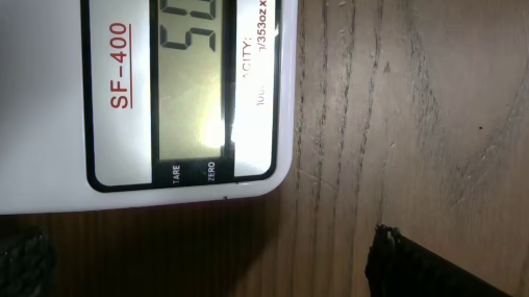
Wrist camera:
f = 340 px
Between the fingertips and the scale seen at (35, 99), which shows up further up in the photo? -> The scale seen at (35, 99)
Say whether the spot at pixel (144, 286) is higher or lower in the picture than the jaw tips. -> Lower
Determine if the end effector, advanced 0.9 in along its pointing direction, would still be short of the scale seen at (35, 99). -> No
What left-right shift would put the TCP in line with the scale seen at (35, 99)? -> 4.5 cm left
